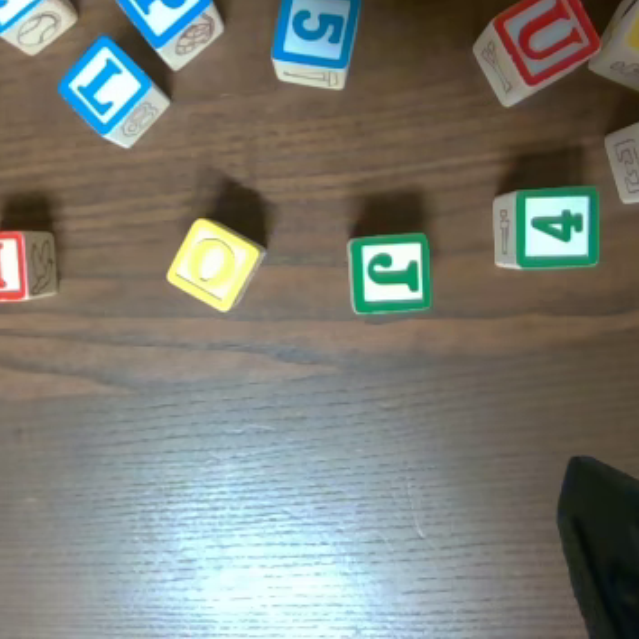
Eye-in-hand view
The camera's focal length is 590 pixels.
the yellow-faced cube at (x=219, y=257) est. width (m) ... 0.030
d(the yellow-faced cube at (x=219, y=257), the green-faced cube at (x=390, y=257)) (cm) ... 6.8
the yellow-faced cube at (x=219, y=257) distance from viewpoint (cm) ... 23.9
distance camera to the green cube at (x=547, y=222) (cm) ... 22.1
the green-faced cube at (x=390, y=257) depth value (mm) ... 230
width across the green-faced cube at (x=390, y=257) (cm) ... 3.1
